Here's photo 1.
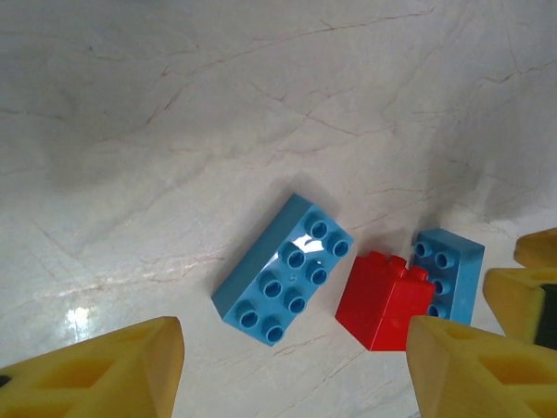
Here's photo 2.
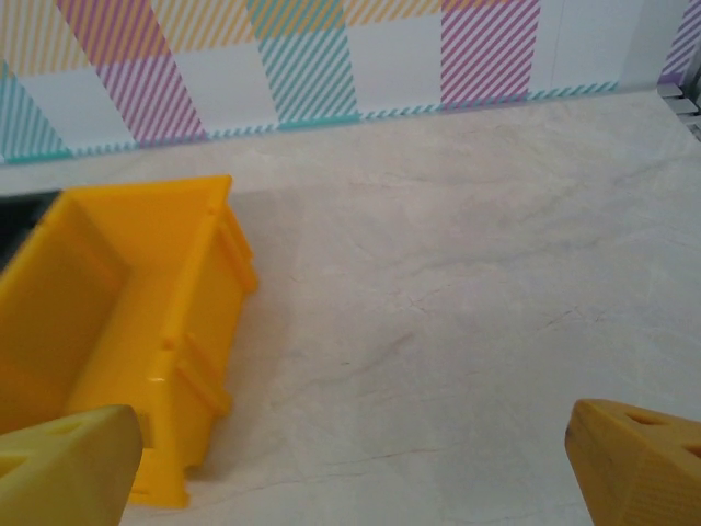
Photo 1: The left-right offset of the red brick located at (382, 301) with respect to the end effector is 4.4 centimetres to the right.
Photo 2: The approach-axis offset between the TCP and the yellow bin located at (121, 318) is 19.1 centimetres.
